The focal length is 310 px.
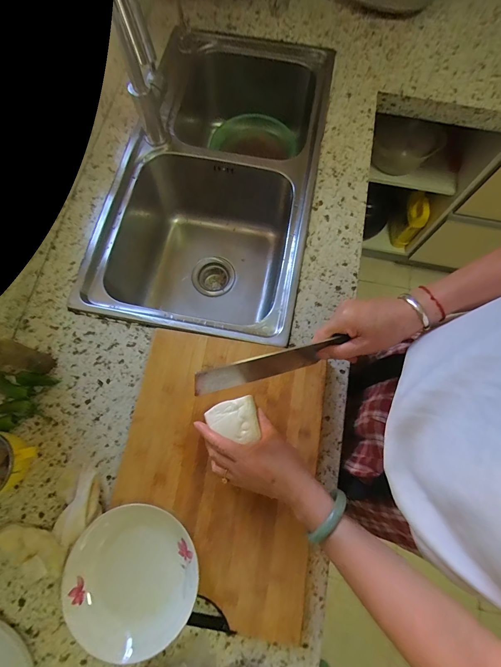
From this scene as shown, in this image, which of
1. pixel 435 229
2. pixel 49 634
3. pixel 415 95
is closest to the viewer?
pixel 49 634

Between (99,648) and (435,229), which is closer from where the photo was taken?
(99,648)

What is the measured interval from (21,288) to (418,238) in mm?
1313

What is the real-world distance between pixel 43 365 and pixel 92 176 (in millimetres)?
387

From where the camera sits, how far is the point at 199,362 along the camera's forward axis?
20.10 inches

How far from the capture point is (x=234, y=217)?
31.33 inches

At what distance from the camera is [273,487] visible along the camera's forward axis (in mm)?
386

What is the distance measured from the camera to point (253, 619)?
41.4 cm

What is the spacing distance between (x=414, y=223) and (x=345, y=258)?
79.4cm

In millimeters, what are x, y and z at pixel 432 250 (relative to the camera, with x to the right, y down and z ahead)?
(733, -336, 1250)

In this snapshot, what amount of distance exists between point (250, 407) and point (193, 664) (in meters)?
0.342

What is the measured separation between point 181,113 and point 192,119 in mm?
31

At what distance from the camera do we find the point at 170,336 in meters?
0.521

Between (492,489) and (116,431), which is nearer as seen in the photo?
(492,489)

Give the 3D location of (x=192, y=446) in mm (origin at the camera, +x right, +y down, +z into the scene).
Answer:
(-89, 171, 470)

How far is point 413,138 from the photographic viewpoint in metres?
0.924

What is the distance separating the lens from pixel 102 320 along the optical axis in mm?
549

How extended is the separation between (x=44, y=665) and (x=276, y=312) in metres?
0.602

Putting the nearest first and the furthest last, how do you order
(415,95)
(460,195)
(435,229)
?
(415,95), (460,195), (435,229)

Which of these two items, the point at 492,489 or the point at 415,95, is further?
the point at 415,95

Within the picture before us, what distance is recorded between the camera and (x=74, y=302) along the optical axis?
0.551 metres

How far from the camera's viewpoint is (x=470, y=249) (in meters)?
1.188

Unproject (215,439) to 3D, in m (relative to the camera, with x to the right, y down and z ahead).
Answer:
(-0.045, 0.139, 0.406)
